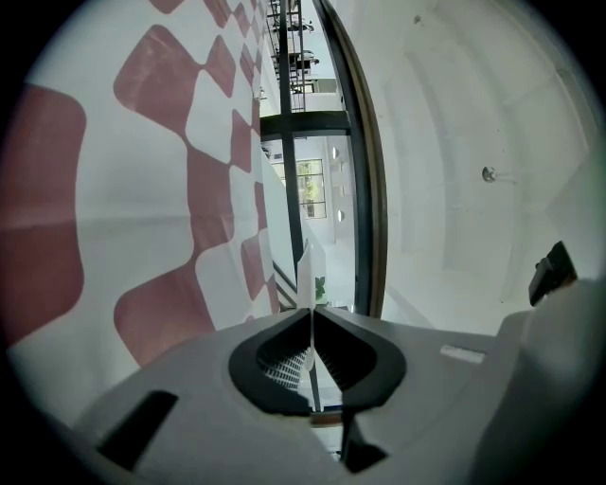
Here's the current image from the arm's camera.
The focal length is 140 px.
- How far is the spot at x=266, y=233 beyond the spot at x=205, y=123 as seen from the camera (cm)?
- roughly 17 centimetres
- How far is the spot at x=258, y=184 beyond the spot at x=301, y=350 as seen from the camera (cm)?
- roughly 15 centimetres
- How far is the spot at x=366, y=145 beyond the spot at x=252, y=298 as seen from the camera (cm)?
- roughly 15 centimetres
